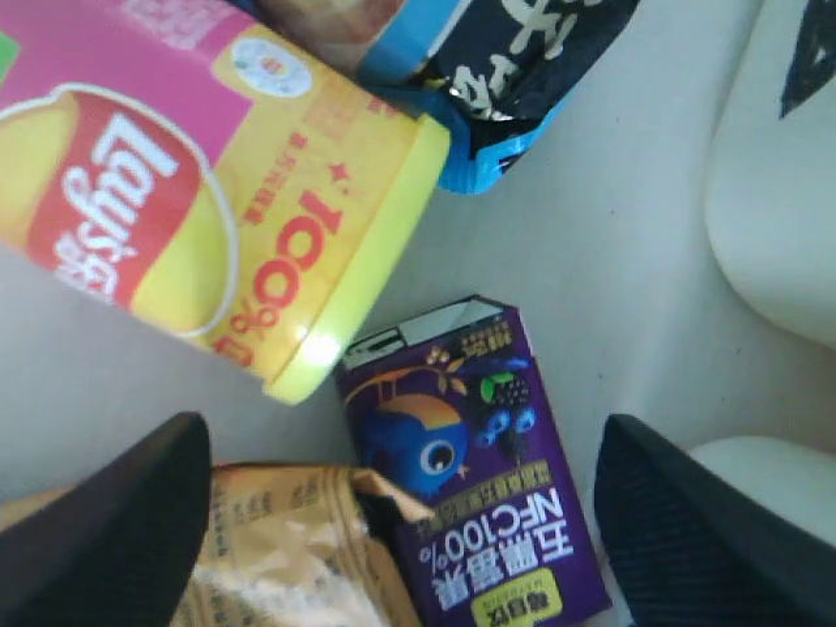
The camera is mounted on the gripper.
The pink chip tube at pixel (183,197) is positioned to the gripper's left.
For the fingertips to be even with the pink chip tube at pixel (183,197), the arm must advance 0.7 centimetres.
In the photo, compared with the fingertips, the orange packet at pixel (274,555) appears lower.
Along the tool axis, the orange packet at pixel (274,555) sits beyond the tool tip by 0.7 centimetres.
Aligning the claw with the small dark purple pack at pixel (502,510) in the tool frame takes 2.2 centimetres right and 3.7 centimetres down.
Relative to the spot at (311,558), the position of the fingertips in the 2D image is higher.
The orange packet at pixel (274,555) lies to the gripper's left.
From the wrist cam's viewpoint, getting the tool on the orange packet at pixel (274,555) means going down.
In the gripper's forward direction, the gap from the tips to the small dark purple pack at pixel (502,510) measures 3.0 centimetres.
